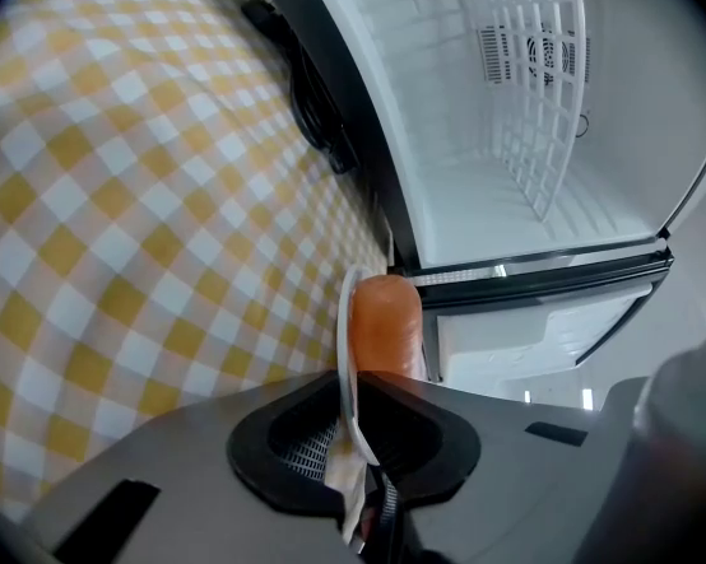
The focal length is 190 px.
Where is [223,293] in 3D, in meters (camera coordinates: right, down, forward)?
(-0.045, 0.004, 0.060)

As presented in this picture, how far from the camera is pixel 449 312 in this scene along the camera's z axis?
9.31 inches

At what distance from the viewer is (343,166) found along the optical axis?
0.343 feet

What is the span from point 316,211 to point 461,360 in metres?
0.254

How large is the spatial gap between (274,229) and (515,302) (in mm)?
264

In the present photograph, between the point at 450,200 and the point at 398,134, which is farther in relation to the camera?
the point at 450,200

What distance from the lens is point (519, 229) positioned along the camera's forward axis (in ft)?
0.668

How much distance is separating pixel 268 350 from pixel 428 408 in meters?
0.068

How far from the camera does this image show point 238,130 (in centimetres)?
6.6

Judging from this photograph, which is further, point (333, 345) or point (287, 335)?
point (333, 345)

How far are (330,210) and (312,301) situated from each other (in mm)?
72

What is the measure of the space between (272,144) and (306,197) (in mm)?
37

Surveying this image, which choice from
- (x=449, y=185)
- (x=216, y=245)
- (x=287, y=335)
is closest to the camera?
(x=216, y=245)

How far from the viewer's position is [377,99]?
88mm

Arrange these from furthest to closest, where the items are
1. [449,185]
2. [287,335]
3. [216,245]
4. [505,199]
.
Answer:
[449,185], [505,199], [287,335], [216,245]

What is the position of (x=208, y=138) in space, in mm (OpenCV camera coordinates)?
(-56, -56, 53)

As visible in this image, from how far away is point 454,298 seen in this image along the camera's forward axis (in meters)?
0.226

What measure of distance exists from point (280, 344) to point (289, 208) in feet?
0.229

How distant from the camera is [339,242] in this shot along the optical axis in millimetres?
145

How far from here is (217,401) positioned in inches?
2.12

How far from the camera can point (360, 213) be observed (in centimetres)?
19.4

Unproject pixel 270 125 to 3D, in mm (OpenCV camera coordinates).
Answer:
(-46, -88, 85)

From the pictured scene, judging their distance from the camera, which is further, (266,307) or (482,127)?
(482,127)
